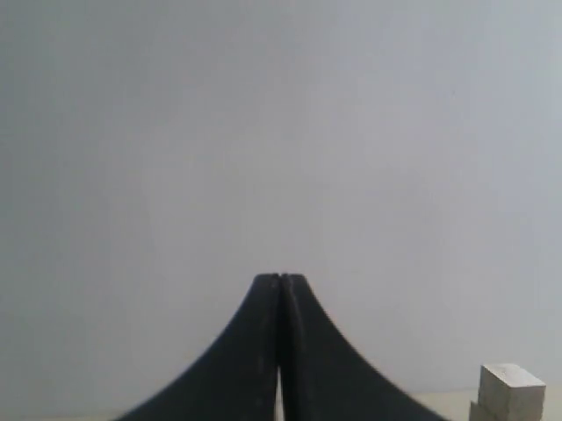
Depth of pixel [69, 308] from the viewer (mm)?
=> 638 millimetres
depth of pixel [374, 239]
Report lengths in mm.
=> 720 millimetres
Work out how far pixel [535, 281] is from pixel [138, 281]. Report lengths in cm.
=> 69.4 centimetres
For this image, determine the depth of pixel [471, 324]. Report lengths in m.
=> 0.780 metres
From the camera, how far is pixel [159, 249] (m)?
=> 0.653 metres
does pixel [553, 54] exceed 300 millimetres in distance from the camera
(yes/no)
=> Yes
